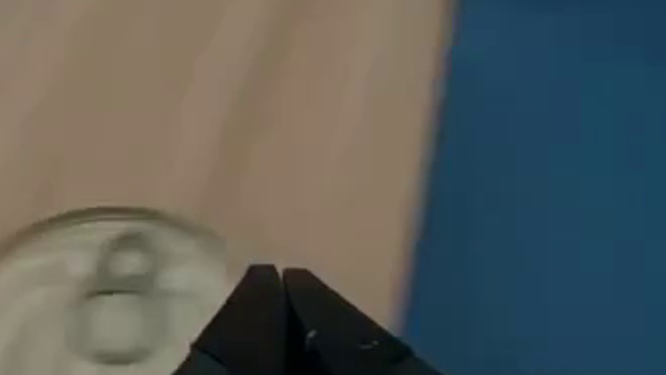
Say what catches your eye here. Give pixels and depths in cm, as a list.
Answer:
- gold-topped can [85, 323]: 14.6 cm
- board [184, 83]: 22.8 cm

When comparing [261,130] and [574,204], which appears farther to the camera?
[574,204]

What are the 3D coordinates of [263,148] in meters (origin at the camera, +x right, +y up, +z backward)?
(-0.024, 0.013, -0.219)

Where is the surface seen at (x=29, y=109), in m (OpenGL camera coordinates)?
(-0.107, 0.028, -0.217)

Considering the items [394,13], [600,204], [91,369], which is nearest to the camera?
[91,369]

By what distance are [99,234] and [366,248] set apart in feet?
0.276

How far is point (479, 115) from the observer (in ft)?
0.936

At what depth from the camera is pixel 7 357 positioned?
0.460 feet

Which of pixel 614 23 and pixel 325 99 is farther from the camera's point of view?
pixel 614 23

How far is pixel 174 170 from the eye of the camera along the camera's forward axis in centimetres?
21.2

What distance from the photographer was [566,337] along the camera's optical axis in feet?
0.808

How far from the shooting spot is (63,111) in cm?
21.8

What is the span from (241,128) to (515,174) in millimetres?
117

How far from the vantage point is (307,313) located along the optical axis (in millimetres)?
86

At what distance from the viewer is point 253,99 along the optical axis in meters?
0.227

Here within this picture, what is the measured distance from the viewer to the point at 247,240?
8.01 inches

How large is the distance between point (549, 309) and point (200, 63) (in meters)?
0.154

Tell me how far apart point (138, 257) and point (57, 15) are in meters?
0.130
